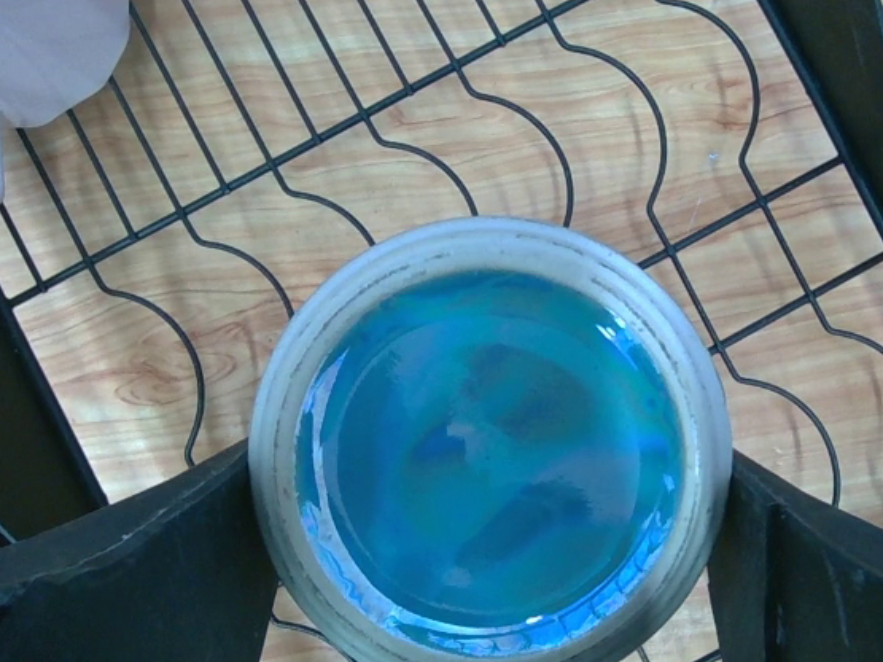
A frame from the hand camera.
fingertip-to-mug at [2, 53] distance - 185 mm
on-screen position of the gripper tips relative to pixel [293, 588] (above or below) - above
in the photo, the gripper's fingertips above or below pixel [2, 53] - below
